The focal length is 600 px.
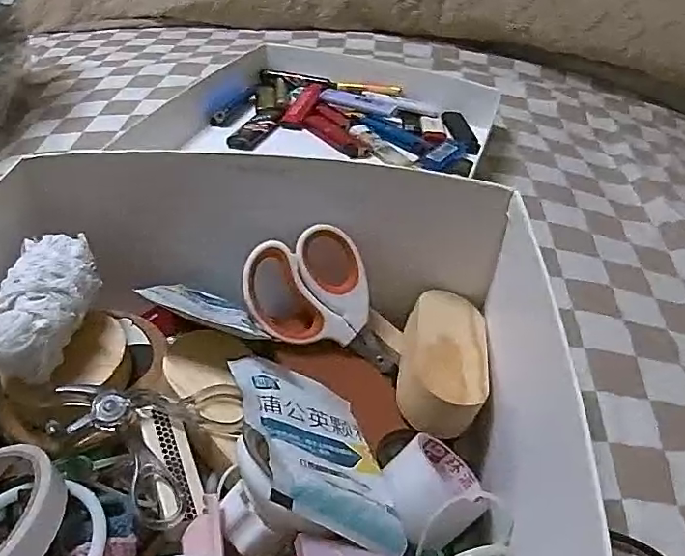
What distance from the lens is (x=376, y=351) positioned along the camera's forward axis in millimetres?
306

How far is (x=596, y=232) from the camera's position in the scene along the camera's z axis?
1.588ft

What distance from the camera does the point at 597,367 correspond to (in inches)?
13.87

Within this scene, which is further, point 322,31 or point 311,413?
point 322,31

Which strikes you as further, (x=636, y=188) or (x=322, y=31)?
(x=322, y=31)

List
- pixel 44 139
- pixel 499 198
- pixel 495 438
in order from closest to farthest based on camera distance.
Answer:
pixel 495 438 → pixel 499 198 → pixel 44 139

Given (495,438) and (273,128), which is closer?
(495,438)

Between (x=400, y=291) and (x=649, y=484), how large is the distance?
0.575 feet

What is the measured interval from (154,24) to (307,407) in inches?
32.51

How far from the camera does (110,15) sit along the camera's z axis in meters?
0.863

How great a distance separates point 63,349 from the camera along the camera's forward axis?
0.262 m

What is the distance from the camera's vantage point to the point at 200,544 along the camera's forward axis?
0.191 meters

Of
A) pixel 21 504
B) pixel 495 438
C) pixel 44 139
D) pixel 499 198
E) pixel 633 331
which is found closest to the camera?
pixel 21 504

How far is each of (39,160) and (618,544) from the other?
36.0cm

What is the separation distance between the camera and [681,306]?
1.373 ft

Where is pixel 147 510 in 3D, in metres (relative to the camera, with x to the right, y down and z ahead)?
(-0.076, 0.088, 0.210)

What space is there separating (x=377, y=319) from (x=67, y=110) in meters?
0.485

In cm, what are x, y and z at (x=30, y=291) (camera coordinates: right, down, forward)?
(-13.9, 0.0, 24.3)

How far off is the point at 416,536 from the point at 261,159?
0.189 metres

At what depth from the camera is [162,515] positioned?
210 mm

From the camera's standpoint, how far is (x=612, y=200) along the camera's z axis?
0.537 metres

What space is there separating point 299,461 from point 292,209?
0.145m

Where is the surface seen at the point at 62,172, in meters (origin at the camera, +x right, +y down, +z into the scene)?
(-0.147, -0.064, 0.295)
